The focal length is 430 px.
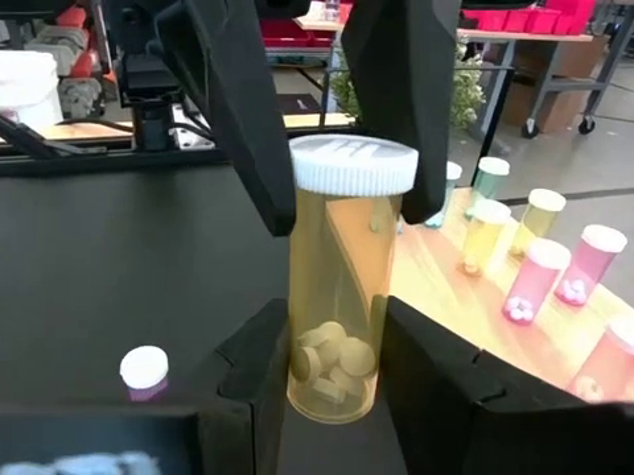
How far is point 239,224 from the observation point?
480 mm

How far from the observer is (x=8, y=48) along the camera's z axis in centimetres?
206.9

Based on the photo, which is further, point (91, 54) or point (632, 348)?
point (91, 54)

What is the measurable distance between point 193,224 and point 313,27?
2.22m

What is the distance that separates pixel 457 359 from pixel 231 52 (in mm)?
71

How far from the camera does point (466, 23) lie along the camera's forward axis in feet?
8.54

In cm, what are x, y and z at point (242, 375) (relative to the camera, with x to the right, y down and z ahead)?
(-1.1, 2.1, 6.4)

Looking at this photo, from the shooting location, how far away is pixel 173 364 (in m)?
0.31

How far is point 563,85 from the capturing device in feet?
10.34

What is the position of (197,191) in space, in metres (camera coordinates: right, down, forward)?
(-0.152, -0.058, 0.531)

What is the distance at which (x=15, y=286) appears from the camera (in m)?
0.36

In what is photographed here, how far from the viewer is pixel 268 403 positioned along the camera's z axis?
6.7cm

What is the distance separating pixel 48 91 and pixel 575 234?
2.68 metres

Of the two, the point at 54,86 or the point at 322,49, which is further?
the point at 322,49

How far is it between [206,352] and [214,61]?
28.2cm

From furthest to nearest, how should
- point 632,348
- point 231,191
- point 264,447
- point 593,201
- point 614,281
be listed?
point 593,201, point 614,281, point 231,191, point 632,348, point 264,447

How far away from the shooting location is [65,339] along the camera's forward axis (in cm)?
32.2
